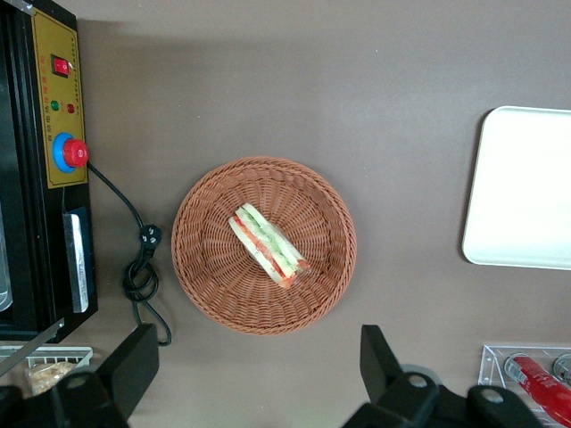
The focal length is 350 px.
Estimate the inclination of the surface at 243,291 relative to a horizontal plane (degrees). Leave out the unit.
6
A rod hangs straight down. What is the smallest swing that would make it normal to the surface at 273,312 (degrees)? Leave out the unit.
53
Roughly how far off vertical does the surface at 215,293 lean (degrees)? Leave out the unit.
36
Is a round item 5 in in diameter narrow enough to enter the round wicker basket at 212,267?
yes
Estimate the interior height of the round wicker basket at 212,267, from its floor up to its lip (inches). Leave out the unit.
2
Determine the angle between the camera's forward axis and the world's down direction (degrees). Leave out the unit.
11
